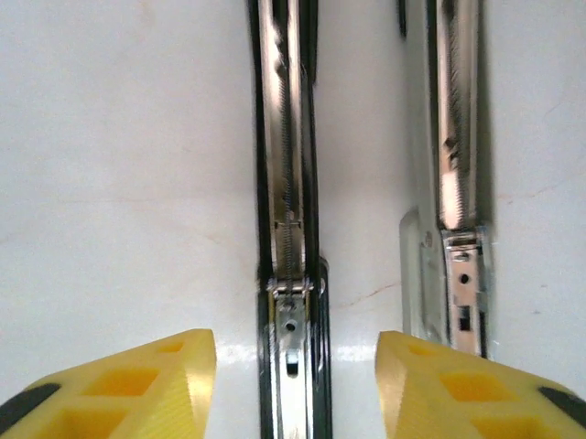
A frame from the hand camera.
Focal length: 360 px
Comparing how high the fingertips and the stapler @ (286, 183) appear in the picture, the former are lower.
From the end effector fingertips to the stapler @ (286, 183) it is 6 centimetres.
